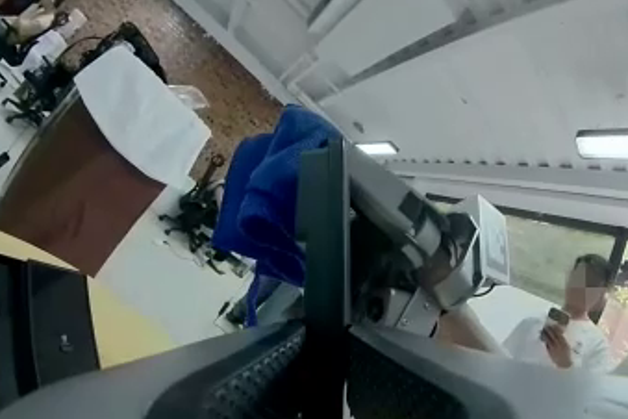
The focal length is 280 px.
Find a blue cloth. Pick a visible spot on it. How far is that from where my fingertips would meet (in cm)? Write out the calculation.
Where the fingertips would meet: at (339, 321), depth: about 11.0 cm
Blue cloth: at (256, 217), depth: about 13.3 cm
Ahead = object depth - fingertip depth = 13.3 - 11.0 = 2.3 cm
Right of the fingertips: about -3.9 cm
Down from the fingertips: about -4.1 cm
Distance = sqrt(ahead^2 + right^2 + down^2) = sqrt(2.3^2 + (-3.9)^2 + (-4.1)^2) = 6.1 cm
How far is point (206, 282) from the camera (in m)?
2.776
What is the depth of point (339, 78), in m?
3.405
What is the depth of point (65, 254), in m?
0.696
